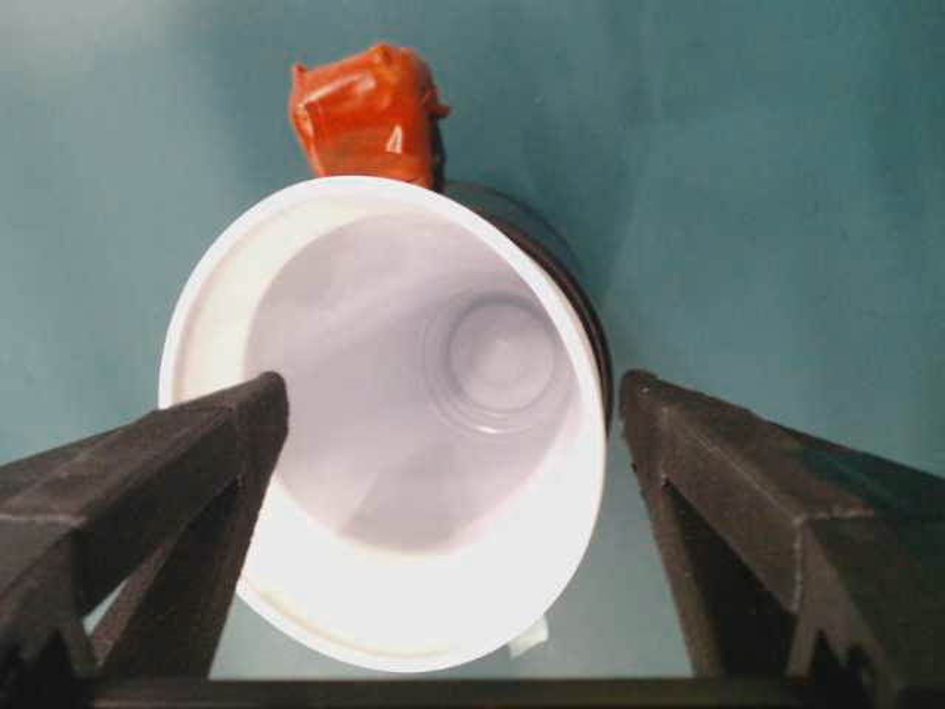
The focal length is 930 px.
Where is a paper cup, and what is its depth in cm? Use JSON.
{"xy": [406, 429], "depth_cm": 21.0}
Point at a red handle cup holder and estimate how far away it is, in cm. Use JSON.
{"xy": [366, 111], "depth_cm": 15.4}
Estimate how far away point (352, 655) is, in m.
0.16
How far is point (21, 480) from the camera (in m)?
0.07
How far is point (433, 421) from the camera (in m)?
0.22
